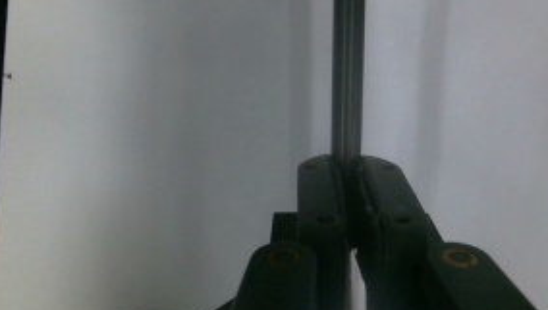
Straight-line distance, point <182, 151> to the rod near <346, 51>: 8.6cm.
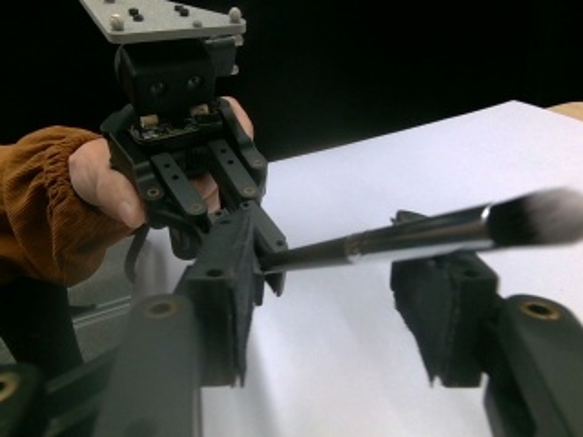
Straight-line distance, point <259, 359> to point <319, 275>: 8.4cm.
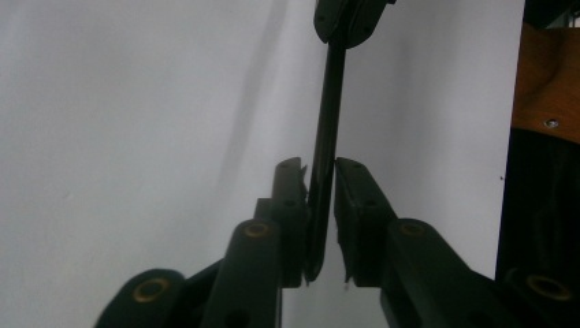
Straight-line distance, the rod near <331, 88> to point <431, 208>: 10.4cm.
